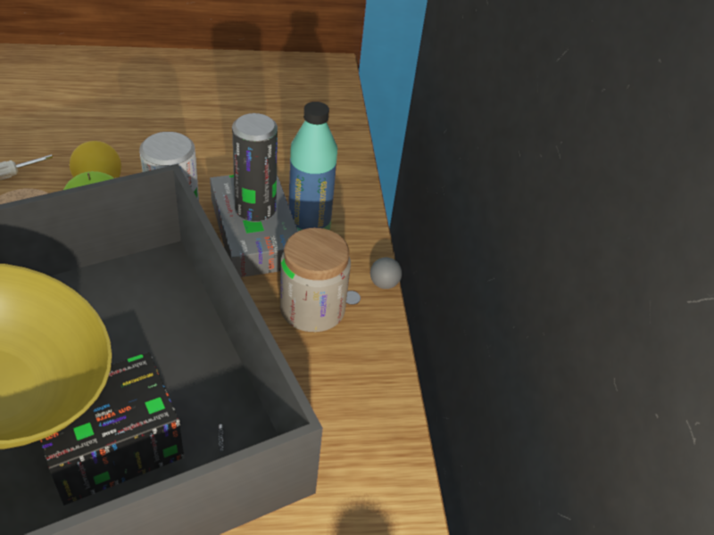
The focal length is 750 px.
[request] How far back from the lens is the jar at column 314, row 279 (cm)? Round it.
[reply] 82 cm
[request] How far into the scene is the ball at column 95, row 159, counting from the camera (cm)? Round it.
[reply] 98 cm
[request] Is the distance from the camera to the bottle at column 312, row 169 greater than the distance to the box at column 116, row 433?
[reply] yep
